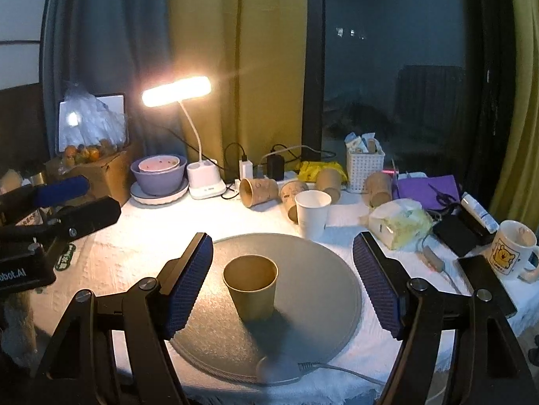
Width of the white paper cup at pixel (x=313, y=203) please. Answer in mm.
59 mm
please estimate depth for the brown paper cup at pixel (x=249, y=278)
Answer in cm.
30.8 cm
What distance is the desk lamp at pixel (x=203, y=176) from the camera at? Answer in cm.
65.1 cm
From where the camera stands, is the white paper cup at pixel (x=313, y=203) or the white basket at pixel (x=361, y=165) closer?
The white paper cup
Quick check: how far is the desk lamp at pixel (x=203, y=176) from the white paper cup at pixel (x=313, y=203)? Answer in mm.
332 mm
